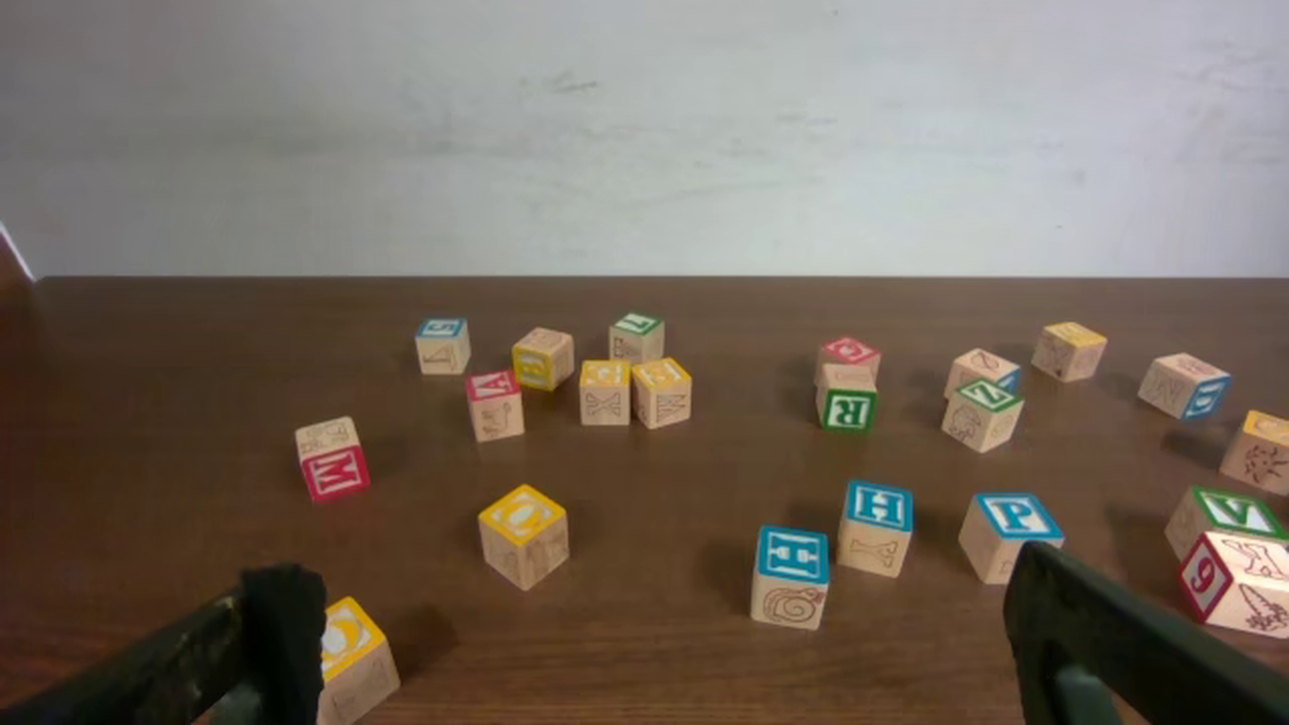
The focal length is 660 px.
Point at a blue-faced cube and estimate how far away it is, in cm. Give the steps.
Position in the image: (1010, 520)
Endpoints: (967, 555), (1040, 506)
Apparent span = sqrt((1040 - 967)^2 + (555 - 506)^2) = 88 px
Actual span ≈ 4.2 cm
Depth = focal length * actual span / apparent span = 660 * 4.2 / 88 = 31.5 cm
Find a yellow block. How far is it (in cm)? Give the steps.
Position in the image: (526, 512)
Endpoints: (498, 531), (546, 497)
Apparent span = sqrt((546 - 498)^2 + (531 - 497)^2) = 59 px
Actual span ≈ 2.7 cm
Depth = focal length * actual span / apparent span = 660 * 2.7 / 59 = 30.2 cm
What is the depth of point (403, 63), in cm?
52.9
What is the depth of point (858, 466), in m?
0.387
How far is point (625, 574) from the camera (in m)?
0.314
